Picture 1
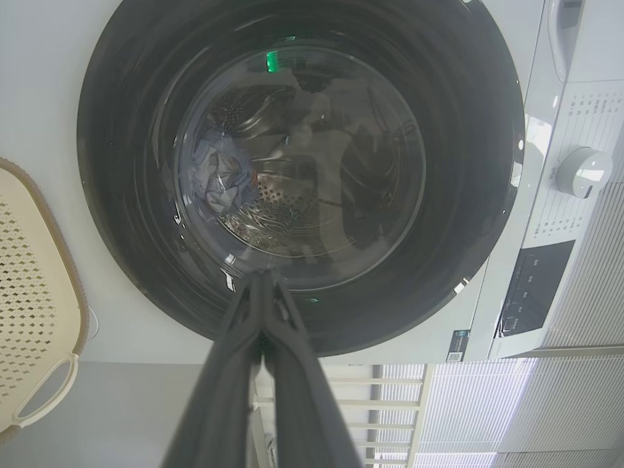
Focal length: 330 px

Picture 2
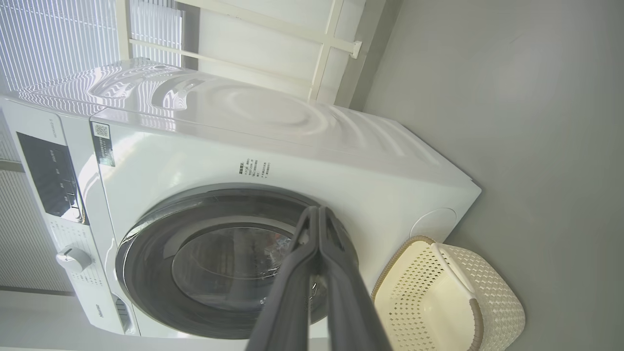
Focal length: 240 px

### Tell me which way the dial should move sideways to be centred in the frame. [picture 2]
right

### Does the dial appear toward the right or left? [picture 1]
right

